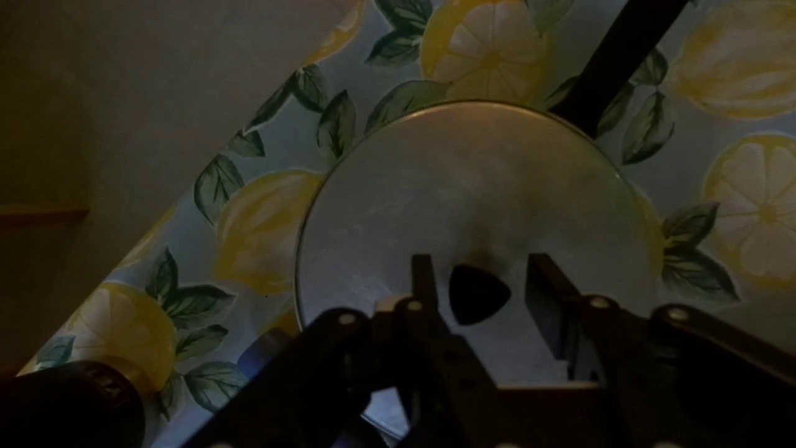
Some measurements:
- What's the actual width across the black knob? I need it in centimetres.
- The physical width of the black knob comes out to 2.3 cm.
